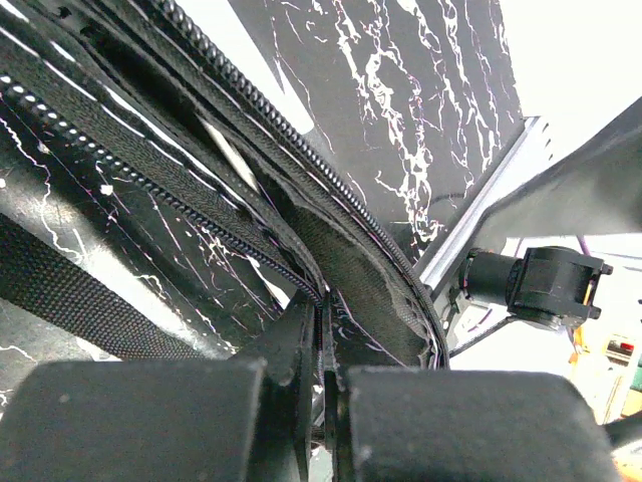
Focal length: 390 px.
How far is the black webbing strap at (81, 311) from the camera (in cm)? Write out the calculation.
Actual size ~ 3.2 cm
Edge pixels: (68, 331), (101, 284)
Apparent size = sqrt((101 - 68)**2 + (331 - 284)**2) = 57 px
Distance = focal length * actual size / apparent size = 390 * 3.2 / 57 = 21.9 cm
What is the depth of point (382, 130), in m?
0.377
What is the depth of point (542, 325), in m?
0.419
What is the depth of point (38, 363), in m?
0.218
